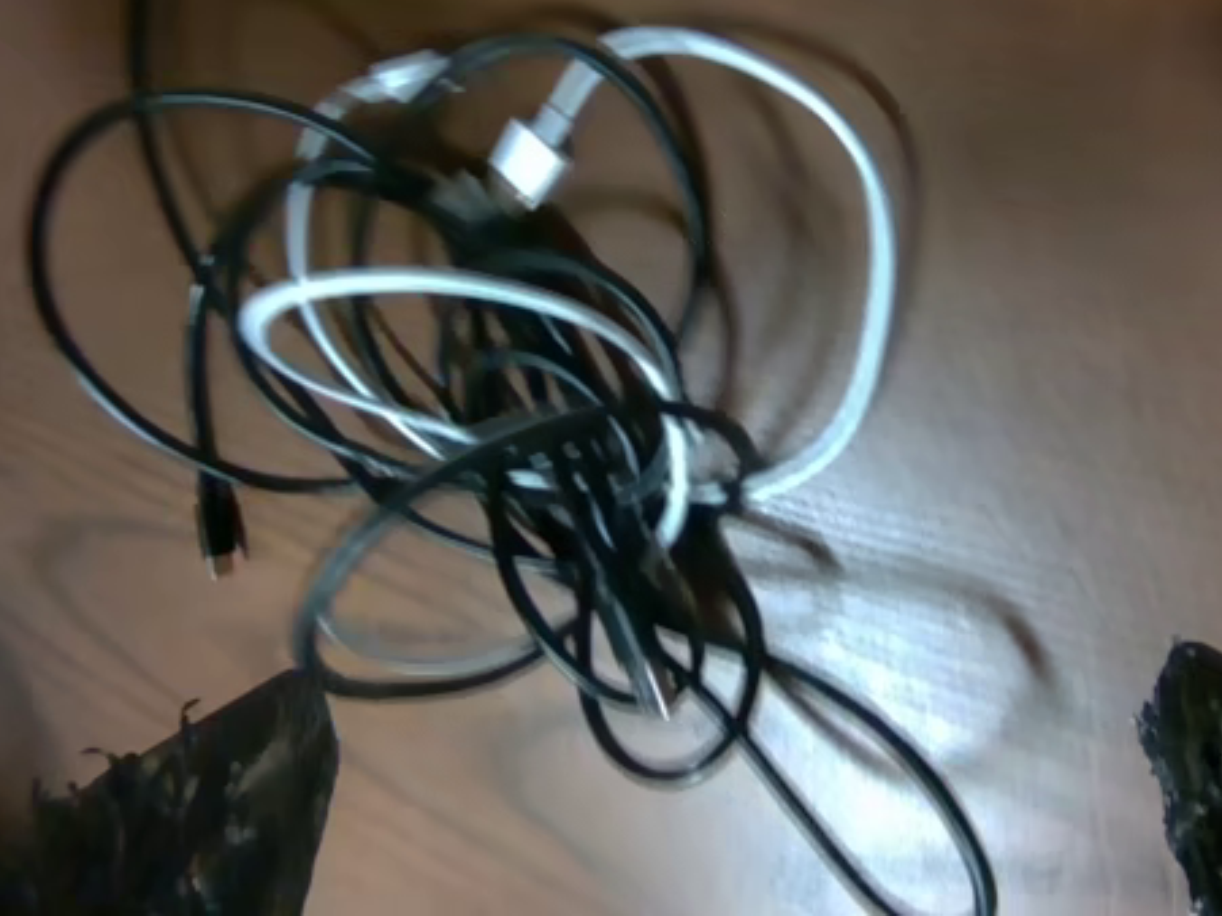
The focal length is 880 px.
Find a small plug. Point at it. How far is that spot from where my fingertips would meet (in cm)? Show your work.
Where the fingertips would meet: pixel (716, 747), depth ≈ 9.5 cm
Small plug: pixel (218, 500), depth ≈ 28.7 cm
Forward = object depth − fingertip depth = 28.7 − 9.5 = 19.2 cm
Right of the fingertips ≈ -16.4 cm
Down from the fingertips ≈ -1.0 cm
Total distance = √(forward² + right² + down²) = √(19.2² + (-16.4)² + (-1.0)²) = 25.3 cm
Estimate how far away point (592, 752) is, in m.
0.25
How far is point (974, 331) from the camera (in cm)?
18.8
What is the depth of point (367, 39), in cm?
22.8
